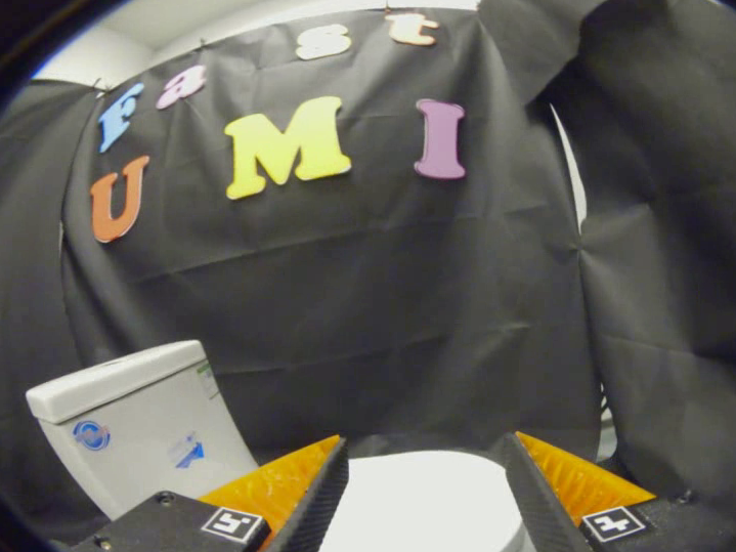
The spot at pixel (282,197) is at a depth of 96 centimeters.
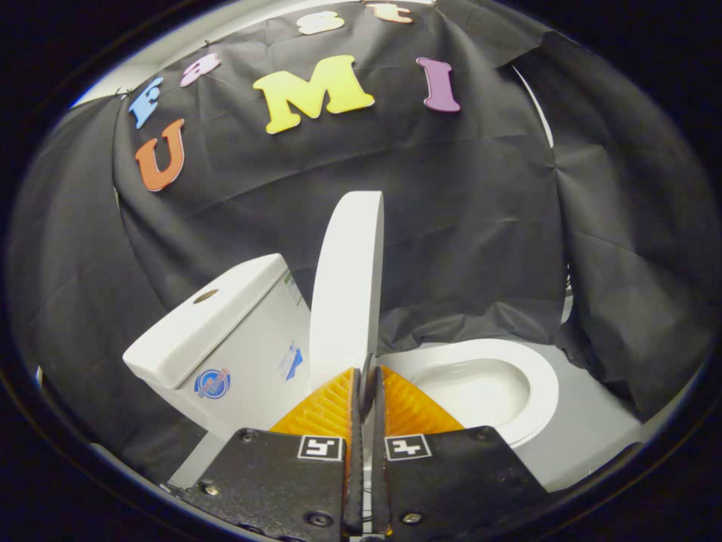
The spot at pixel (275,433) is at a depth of 7 centimeters.
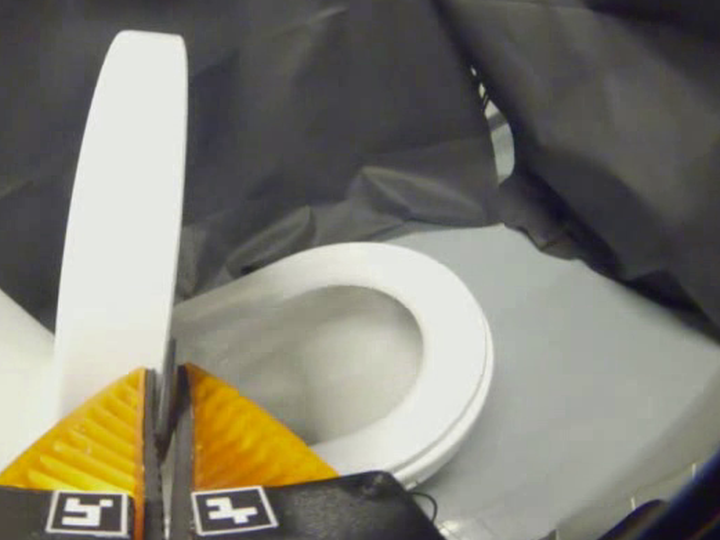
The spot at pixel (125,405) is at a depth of 11 centimeters.
